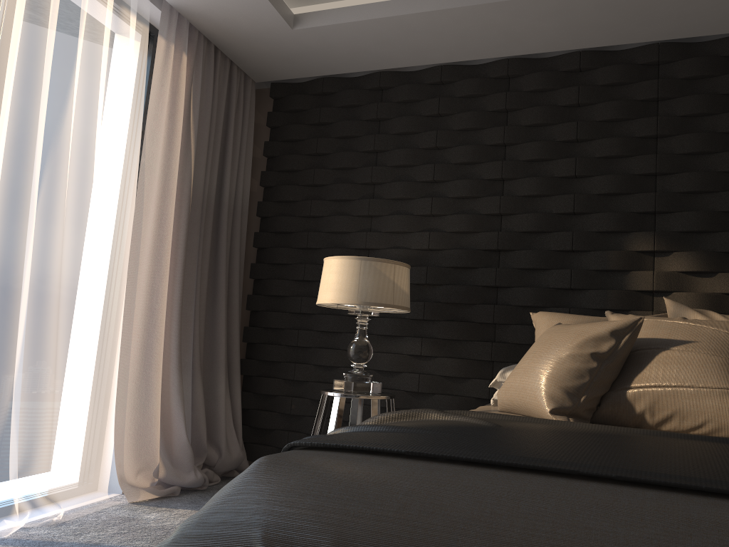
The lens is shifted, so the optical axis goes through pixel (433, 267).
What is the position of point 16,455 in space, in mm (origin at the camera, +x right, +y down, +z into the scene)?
(-1609, 725, 2413)

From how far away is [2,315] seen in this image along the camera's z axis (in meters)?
2.39

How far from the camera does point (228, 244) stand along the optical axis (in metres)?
3.83

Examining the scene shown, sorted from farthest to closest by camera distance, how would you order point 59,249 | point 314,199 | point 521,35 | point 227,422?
1. point 314,199
2. point 227,422
3. point 521,35
4. point 59,249

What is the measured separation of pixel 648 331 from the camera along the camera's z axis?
2228 mm

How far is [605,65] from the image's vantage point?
11.0 feet

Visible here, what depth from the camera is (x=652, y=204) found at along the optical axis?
10.3 feet

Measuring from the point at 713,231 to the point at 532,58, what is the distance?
1364 mm

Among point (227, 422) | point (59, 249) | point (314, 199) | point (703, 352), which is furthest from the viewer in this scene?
point (314, 199)

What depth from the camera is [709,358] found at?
2035 mm

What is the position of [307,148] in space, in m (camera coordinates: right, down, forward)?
(-0.79, -0.75, 3.94)

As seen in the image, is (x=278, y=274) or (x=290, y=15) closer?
(x=290, y=15)

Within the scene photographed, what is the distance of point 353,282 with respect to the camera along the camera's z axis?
114 inches

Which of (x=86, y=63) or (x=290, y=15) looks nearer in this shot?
(x=86, y=63)

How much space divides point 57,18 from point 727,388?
9.41 ft

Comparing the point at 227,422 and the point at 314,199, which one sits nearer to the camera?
the point at 227,422

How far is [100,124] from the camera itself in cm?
282

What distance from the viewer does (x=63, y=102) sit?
262 cm

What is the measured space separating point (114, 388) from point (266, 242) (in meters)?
1.28

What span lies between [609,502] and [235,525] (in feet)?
2.38

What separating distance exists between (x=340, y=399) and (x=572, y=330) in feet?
4.67

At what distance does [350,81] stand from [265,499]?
312 cm

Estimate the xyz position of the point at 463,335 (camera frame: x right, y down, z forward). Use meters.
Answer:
(0.16, 0.37, 3.38)
